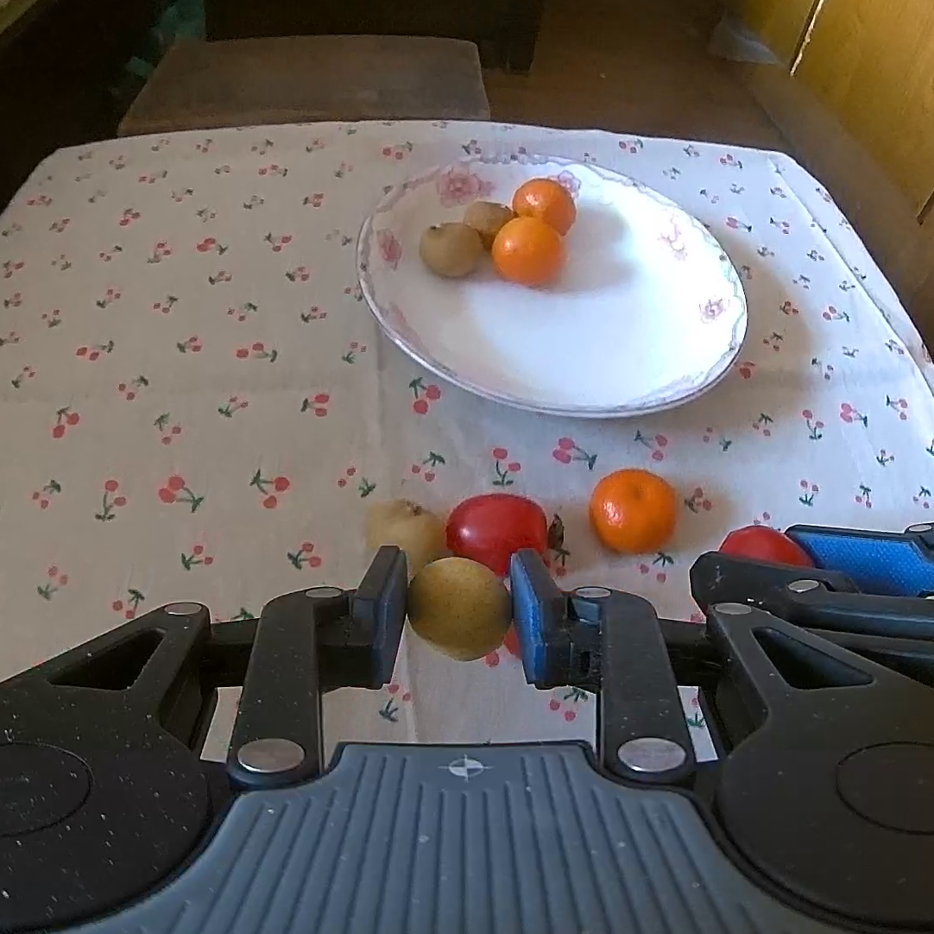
To pick up the white floral plate, how wide is it across? Answer in a sentence. Answer: The white floral plate measures 18.3 cm across.
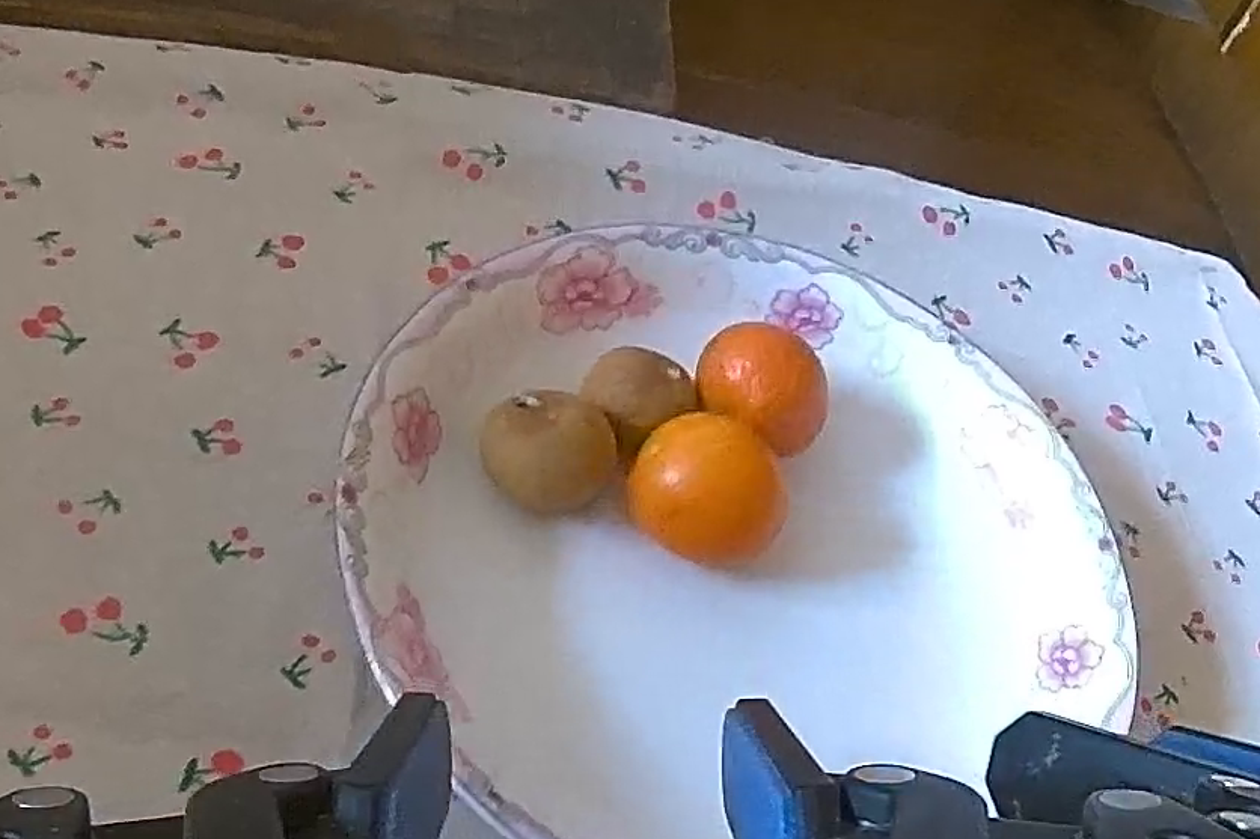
To pick up the kiwi near (541,448), how wide is it across? Answer in a sentence. Answer: The kiwi near (541,448) measures 2.9 cm across.
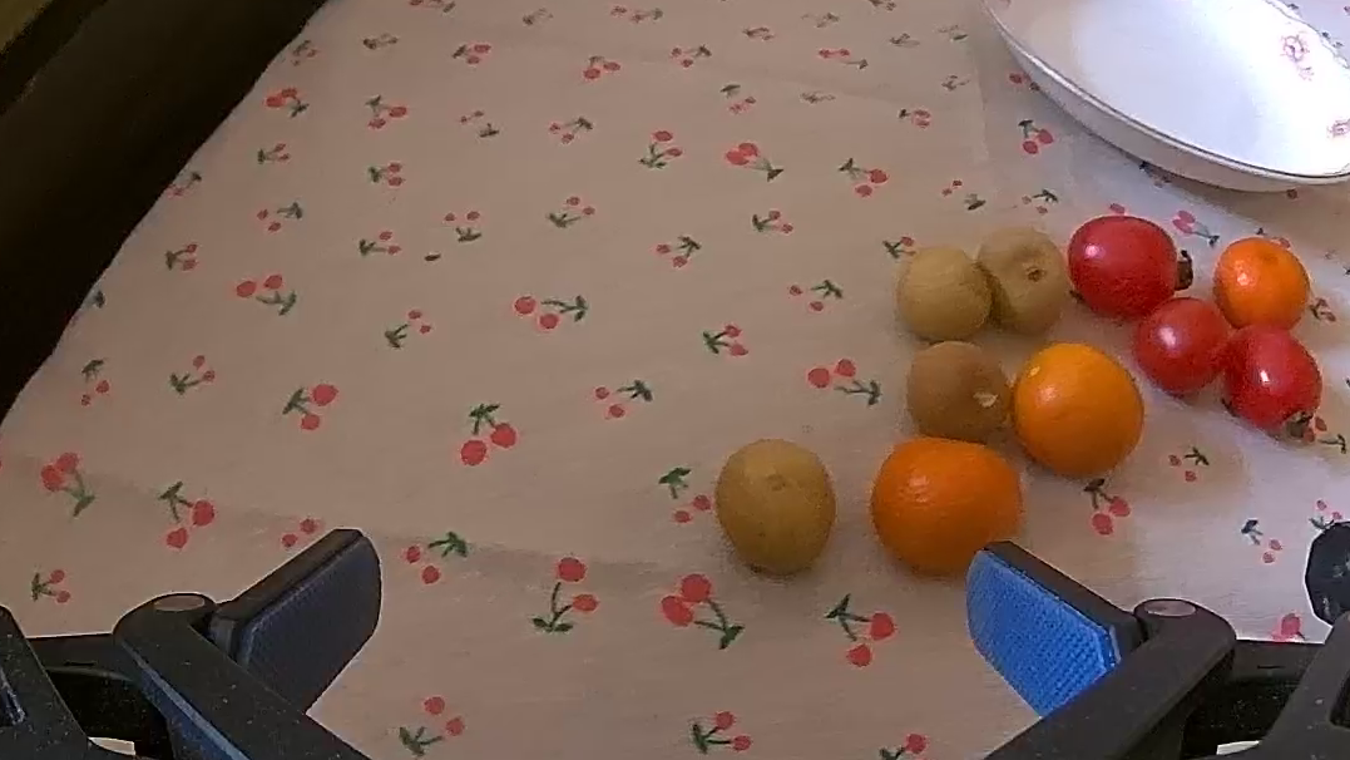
To pick up the small round brown fruit near (777,502), how wide is it across? Answer in a sentence. Answer: The small round brown fruit near (777,502) measures 2.7 cm across.
